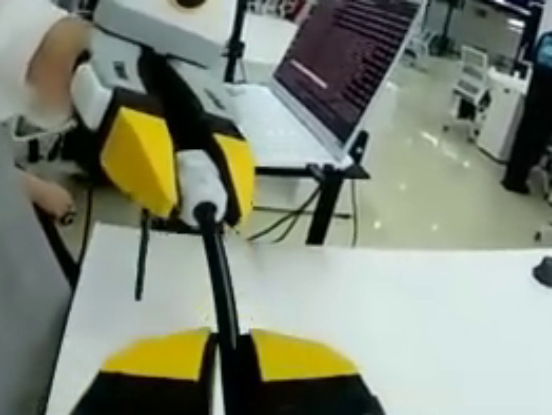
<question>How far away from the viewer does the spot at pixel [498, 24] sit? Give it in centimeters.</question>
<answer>512</answer>
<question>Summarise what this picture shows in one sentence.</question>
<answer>A yellow and black gripper is over a white table, with another yellow, black and grey device holding a dark rod-like object, an open laptop on a stand, and a bright room with a shiny floor behind.</answer>
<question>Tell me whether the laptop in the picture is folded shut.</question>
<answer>No, it's open.</answer>
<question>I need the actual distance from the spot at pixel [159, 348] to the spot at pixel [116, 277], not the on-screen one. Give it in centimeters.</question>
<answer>45</answer>
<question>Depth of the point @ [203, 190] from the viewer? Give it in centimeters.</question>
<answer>16</answer>
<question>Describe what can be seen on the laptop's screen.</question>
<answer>The dark screen is covered with rows of small, light-coloured text.</answer>
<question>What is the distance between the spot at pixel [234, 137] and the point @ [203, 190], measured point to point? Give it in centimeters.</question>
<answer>5</answer>
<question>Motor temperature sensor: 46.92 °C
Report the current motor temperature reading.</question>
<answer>The motor temperature reads 46.92 °C.</answer>
